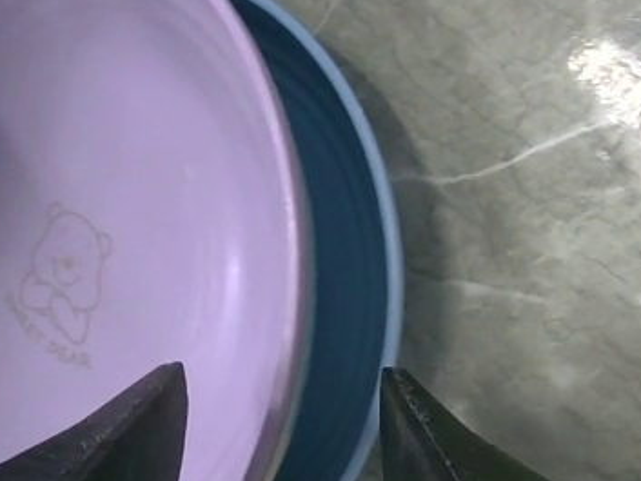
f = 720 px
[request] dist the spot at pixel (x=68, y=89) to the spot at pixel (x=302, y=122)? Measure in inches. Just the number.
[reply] 3.0
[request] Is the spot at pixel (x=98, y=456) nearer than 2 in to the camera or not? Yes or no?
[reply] No.
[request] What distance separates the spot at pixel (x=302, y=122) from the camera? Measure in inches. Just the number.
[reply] 7.4
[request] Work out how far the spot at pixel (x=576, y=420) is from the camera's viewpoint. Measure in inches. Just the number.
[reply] 6.9
